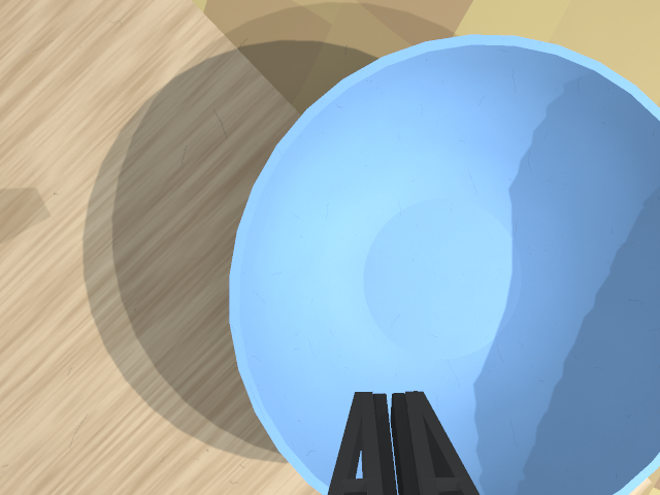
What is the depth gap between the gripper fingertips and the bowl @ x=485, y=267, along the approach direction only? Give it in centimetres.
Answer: 12
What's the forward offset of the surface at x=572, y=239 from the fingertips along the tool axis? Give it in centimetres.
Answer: 12
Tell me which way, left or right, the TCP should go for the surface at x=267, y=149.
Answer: left
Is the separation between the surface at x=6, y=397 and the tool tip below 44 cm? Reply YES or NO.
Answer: YES
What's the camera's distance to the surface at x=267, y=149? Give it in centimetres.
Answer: 23
